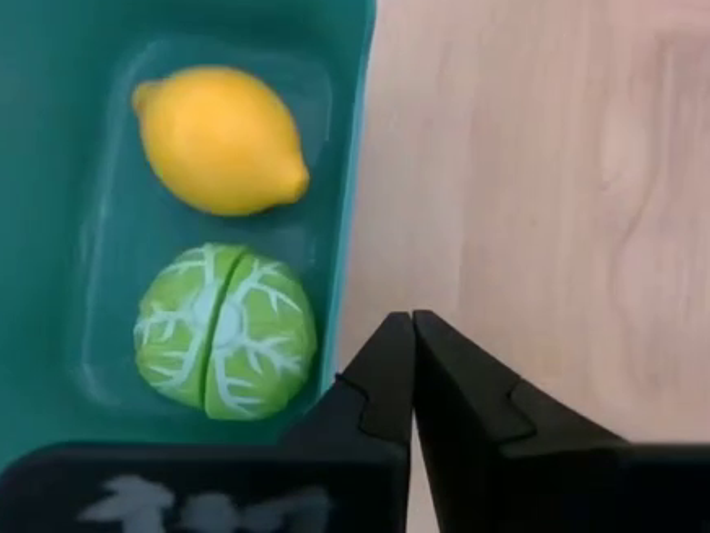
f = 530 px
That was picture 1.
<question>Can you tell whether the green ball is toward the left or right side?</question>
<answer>left</answer>
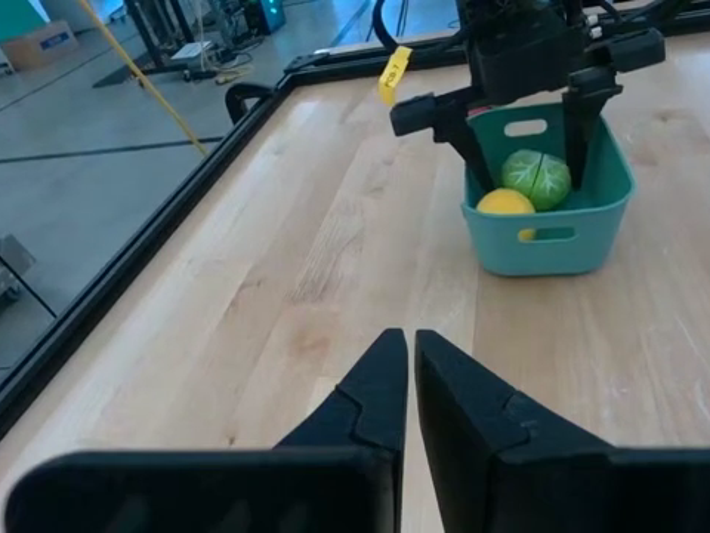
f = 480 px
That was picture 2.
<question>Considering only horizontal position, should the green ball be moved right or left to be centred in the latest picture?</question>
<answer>left</answer>
